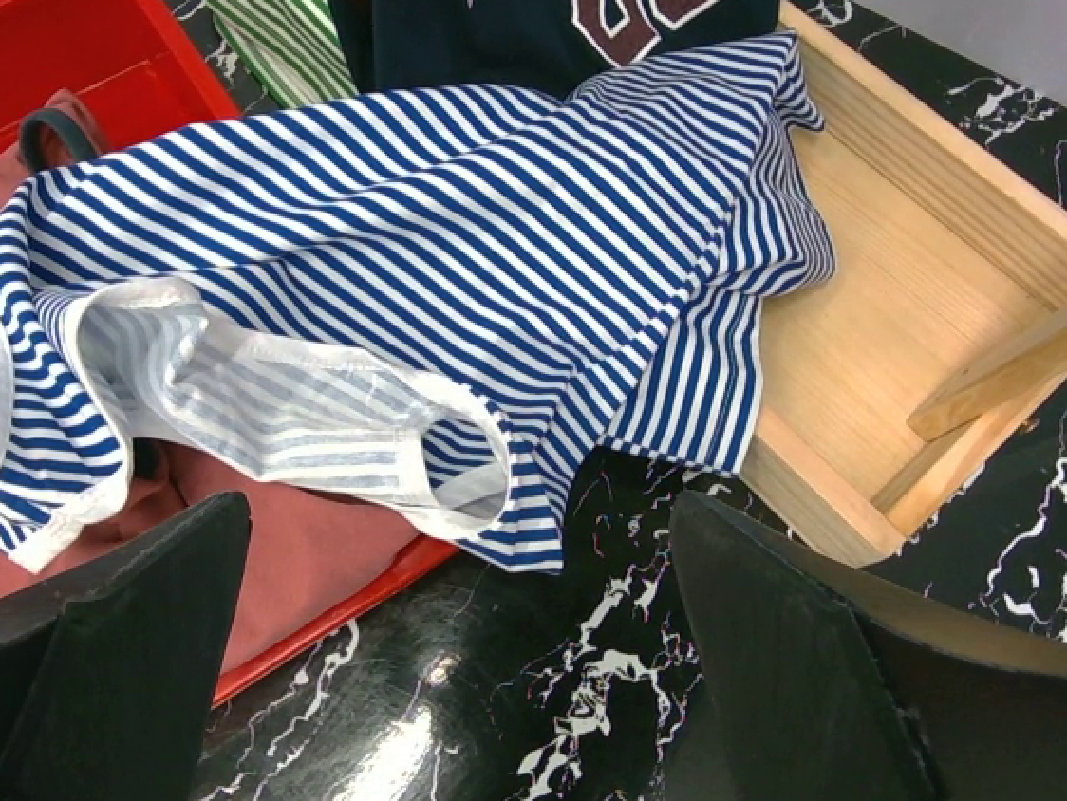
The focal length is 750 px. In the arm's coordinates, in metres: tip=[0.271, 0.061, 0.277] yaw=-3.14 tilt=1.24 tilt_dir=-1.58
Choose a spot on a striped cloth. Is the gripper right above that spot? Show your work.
Striped cloth: at (403, 298)
Where the gripper would land: (458, 629)
Error right in the image ~ -0.026 m
Error up in the image ~ 0.142 m
Image right, in the arm's axes = (cos(yaw), sin(yaw)) = (cos(-3.14), sin(-3.14)) = (-1.000, -0.002)
Image up, in the arm's axes = (-sin(yaw), cos(yaw)) = (0.002, -1.000)
Move = error right * image right + error up * image up = -0.026 * (-1.000, -0.002) + 0.142 * (0.002, -1.000) = (0.026, -0.142) m
Target = tip + move = (0.271, 0.061) + (0.026, -0.142) = (0.297, -0.081) m
Length of the move = sqrt(0.026**2 + (-0.142)**2) = 0.144 m
Lined up (within 0.02 m)? 0.144 >= 0.02, so no
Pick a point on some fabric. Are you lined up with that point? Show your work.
Fabric: at (542, 19)
Where the gripper would land: (458, 629)
Error right in the image ~ 0.045 m
Error up in the image ~ 0.304 m
Image right, in the arm's axes = (cos(yaw), sin(yaw)) = (cos(-3.14), sin(-3.14)) = (-1.000, -0.002)
Image up, in the arm's axes = (-sin(yaw), cos(yaw)) = (0.002, -1.000)
Move = error right * image right + error up * image up = 0.045 * (-1.000, -0.002) + 0.304 * (0.002, -1.000) = (-0.044, -0.304) m
Target = tip + move = (0.271, 0.061) + (-0.044, -0.304) = (0.227, -0.243) m
Length of the move = sqrt((-0.044)**2 + (-0.304)**2) = 0.307 m
Lined up (within 0.02 m)? 0.307 >= 0.02, so no
